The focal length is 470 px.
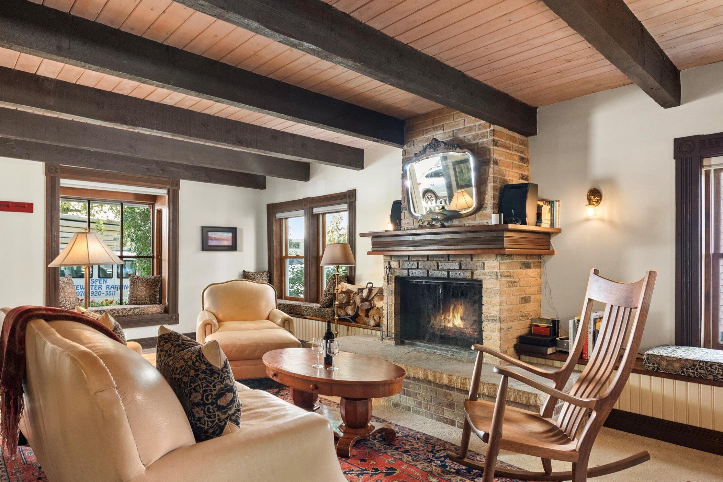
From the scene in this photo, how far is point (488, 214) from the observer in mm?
3946

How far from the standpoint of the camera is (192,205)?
6.46 metres

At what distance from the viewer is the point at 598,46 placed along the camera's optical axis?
253 cm

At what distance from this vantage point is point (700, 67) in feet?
11.4

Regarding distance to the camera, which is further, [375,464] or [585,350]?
[585,350]

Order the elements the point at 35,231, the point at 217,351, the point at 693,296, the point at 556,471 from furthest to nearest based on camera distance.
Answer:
the point at 35,231 → the point at 693,296 → the point at 556,471 → the point at 217,351

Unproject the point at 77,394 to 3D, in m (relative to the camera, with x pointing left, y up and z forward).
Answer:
(0.85, -0.46, 1.30)

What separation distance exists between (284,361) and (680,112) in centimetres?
327

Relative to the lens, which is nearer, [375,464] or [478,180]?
[375,464]

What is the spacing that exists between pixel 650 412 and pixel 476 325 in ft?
4.51

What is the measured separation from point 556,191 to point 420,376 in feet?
6.43

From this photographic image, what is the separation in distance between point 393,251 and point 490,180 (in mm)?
1136

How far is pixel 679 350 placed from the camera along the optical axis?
331cm

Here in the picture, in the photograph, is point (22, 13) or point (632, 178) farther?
point (632, 178)

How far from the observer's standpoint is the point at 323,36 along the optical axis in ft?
7.84

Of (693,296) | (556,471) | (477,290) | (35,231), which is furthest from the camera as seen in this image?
(35,231)

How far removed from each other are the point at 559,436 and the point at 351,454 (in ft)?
3.72

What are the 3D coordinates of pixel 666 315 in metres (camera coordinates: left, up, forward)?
(-2.18, -0.54, 3.55)

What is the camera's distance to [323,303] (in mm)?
5836

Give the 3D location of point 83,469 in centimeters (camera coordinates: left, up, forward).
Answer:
(89, -73, 138)

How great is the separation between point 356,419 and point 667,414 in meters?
2.04

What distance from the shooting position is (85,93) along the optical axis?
11.2ft

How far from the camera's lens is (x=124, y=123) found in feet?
11.9
